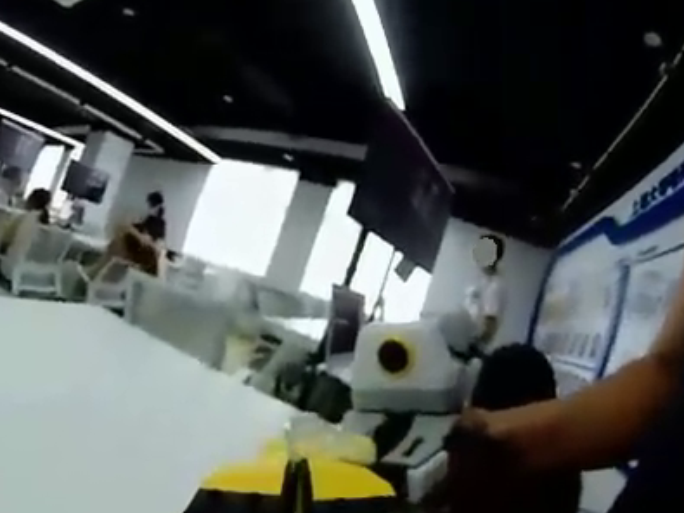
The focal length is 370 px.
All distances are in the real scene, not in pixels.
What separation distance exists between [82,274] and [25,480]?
111.68 inches

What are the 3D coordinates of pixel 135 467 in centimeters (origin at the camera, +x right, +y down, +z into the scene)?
(-28.3, 29.4, 39.2)

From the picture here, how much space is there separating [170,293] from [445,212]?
3.457ft

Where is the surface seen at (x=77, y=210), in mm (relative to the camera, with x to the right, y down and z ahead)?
(-2703, -532, 3051)

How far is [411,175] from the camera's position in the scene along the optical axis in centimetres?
109.2

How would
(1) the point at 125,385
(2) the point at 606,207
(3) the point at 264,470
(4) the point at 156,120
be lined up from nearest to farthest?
(3) the point at 264,470 < (1) the point at 125,385 < (2) the point at 606,207 < (4) the point at 156,120

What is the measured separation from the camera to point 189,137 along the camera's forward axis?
468.4 centimetres

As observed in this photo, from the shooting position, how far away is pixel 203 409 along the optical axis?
67.7cm

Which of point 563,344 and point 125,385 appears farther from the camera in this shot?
point 563,344

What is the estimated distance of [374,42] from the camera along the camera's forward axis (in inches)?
73.22

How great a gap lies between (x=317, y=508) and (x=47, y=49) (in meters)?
4.193

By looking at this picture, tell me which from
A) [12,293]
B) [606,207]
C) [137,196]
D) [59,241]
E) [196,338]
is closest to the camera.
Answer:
[196,338]

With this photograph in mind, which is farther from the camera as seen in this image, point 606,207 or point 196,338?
point 606,207

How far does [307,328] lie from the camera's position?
2576 millimetres

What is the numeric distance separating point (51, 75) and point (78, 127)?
6.381ft

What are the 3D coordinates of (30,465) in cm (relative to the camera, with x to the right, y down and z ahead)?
(-37.6, 25.2, 27.0)

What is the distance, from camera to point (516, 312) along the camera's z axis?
4.022 m

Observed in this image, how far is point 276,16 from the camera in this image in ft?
7.828

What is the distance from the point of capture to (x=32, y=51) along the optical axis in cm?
265.5

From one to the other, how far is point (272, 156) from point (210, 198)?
121.7 centimetres

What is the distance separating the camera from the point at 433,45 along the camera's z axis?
7.393 feet

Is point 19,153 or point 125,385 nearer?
point 125,385

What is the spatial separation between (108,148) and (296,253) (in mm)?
3724
